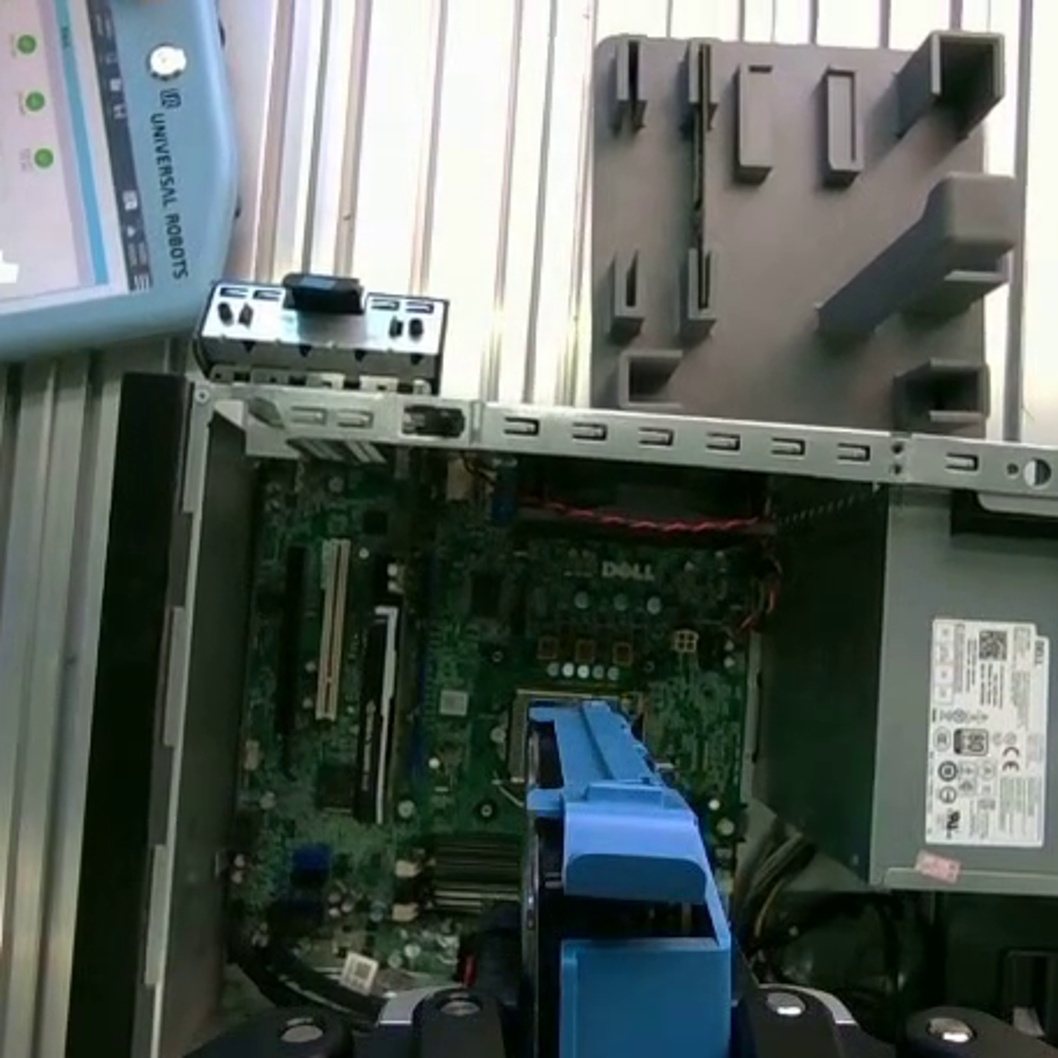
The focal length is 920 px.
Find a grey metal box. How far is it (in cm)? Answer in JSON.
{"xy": [984, 699], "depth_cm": 31.8}
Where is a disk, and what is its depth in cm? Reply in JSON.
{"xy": [618, 894], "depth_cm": 10.9}
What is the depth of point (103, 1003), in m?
0.28
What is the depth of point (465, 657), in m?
0.45
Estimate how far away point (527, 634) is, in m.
0.45
